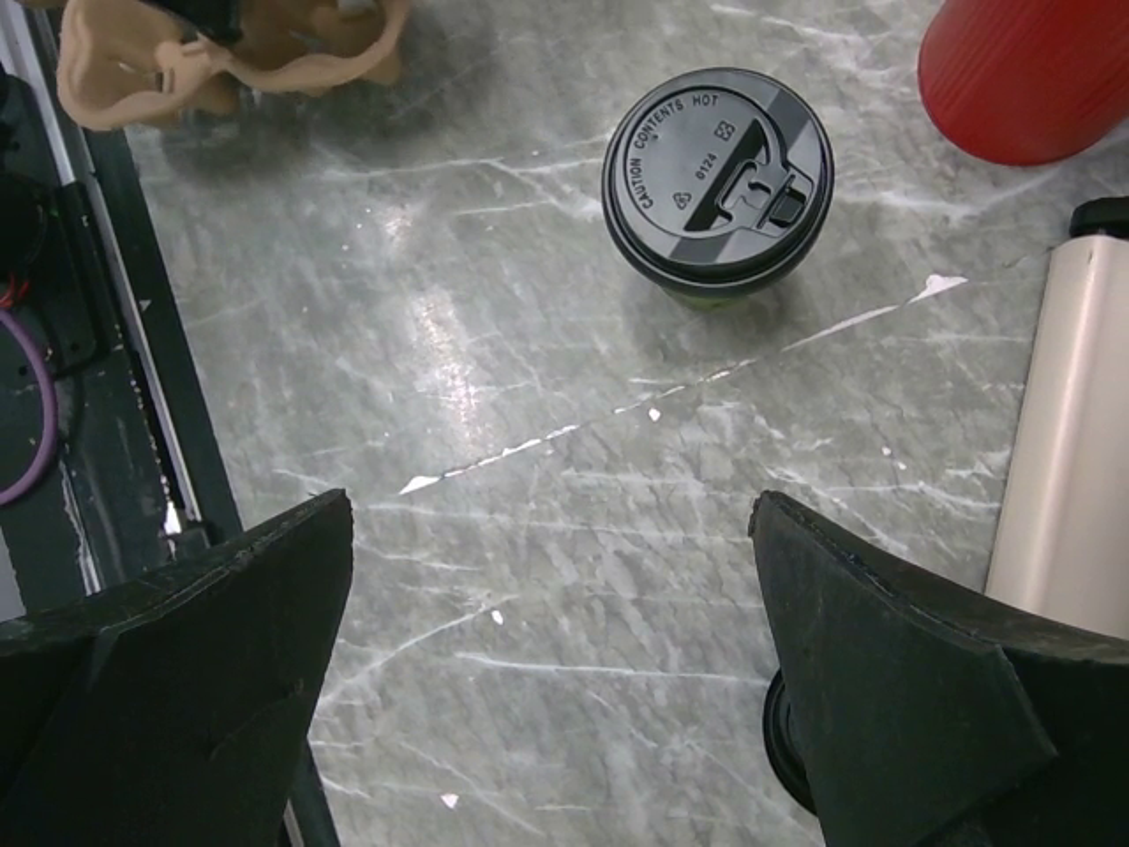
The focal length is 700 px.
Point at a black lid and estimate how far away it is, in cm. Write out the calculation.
Pixel: (713, 173)
Endpoints: (602, 182), (833, 182)
Span in pixels = 833 − 602 = 231 px
True span ≈ 8.8 cm
Distance = focal length × true span ÷ span in pixels = 700 × 8.8 ÷ 231 = 26.7 cm
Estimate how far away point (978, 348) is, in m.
0.354
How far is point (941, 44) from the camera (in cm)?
33.7
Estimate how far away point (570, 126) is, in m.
0.395
